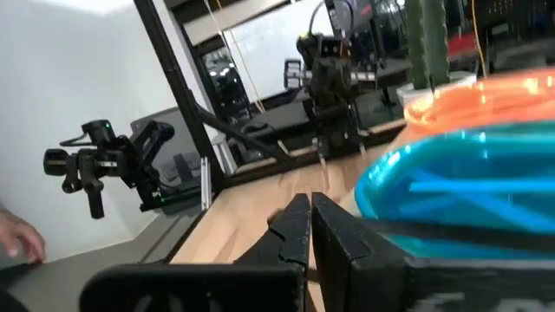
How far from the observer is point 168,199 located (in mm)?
886

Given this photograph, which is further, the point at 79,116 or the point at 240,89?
the point at 240,89

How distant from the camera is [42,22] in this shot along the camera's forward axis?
237.1cm

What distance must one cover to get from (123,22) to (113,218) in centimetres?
200.4

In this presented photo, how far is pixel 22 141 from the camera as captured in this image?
97.53 inches

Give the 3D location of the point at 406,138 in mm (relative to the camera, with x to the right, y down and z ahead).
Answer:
(138, -20, 313)

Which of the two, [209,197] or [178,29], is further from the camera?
[178,29]

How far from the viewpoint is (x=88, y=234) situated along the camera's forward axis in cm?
290.2

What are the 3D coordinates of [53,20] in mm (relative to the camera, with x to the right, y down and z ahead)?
(-1997, -1181, 2411)

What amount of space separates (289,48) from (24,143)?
283.7 centimetres

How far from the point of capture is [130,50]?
2.790 m

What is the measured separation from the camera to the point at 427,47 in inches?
20.16

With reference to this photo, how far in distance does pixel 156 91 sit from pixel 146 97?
121 mm

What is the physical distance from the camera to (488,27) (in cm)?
210.2

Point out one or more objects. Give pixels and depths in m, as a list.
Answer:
- blue plate (469, 195): 0.174 m

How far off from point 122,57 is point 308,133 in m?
2.505

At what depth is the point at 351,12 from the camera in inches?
48.05

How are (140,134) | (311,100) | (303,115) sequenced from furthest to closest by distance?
(303,115)
(140,134)
(311,100)
